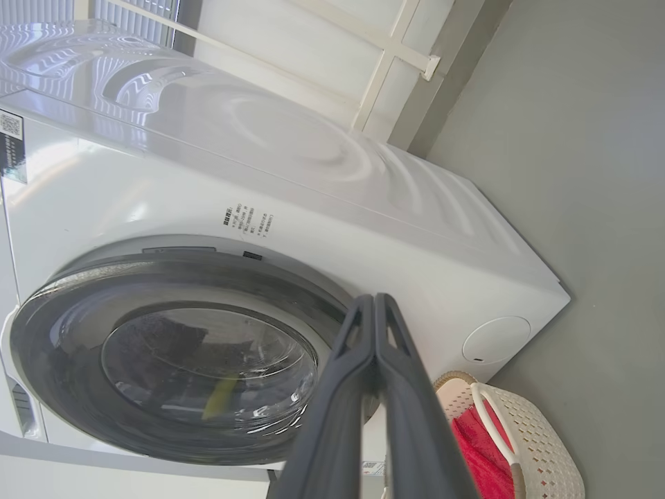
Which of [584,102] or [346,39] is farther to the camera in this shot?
[346,39]

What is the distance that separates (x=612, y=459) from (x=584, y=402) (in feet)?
0.223

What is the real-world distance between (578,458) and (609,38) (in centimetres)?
64.8

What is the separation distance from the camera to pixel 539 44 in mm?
674

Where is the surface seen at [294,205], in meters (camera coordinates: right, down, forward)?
(-0.037, -0.043, 0.337)

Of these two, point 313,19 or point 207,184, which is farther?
point 313,19

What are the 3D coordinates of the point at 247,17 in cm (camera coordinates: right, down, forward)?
(-23.6, -64.7, 94.0)

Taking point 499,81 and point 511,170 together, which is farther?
point 499,81

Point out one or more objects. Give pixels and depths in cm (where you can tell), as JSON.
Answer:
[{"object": "basket", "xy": [530, 430], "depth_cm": 33.6}, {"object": "door", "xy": [59, 388]}]

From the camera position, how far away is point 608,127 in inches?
18.44

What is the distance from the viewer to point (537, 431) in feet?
1.119

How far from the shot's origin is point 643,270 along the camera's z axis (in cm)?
37.2

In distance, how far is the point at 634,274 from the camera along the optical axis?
1.248 feet

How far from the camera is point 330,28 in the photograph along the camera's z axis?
3.183 feet

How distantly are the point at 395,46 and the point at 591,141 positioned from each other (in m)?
0.699

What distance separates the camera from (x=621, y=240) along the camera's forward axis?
408mm

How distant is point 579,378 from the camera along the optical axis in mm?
415

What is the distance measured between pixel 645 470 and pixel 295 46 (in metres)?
1.161
